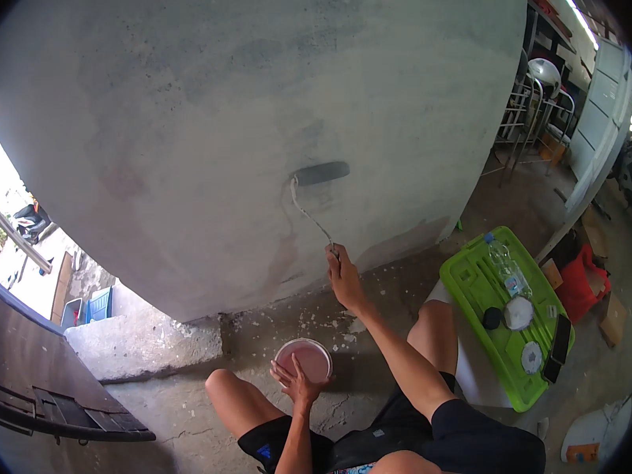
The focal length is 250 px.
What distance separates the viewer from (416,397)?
0.35m

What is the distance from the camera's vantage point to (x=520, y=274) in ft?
1.72

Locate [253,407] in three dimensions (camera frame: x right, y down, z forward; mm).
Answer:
(-145, 409, 465)

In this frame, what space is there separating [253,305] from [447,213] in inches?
33.27

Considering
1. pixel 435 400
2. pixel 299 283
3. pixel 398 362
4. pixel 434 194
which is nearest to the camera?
pixel 435 400

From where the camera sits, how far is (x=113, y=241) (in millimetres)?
431

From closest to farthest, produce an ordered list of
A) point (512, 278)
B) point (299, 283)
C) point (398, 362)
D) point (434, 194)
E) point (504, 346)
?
point (398, 362)
point (504, 346)
point (512, 278)
point (434, 194)
point (299, 283)

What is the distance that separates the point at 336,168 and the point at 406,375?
42.7 centimetres

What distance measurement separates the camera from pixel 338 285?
496 mm

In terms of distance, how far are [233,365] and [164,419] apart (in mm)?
405

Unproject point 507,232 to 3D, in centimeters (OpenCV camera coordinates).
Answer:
(66.8, -1.8, 65.4)

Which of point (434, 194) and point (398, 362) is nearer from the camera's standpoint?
point (398, 362)

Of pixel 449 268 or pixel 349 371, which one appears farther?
pixel 349 371

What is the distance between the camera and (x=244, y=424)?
1.392 ft

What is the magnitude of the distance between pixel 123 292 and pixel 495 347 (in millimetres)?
1733

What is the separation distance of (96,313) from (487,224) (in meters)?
2.46

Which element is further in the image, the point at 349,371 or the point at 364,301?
the point at 349,371

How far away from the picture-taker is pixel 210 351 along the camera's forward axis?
75.4cm

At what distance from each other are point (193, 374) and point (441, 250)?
118.0 centimetres

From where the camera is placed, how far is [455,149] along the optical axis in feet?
1.93

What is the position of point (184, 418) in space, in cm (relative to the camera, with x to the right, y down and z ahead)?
(-49.1, 69.3, 63.1)

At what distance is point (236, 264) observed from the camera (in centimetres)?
64.6

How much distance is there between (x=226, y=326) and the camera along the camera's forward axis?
874mm
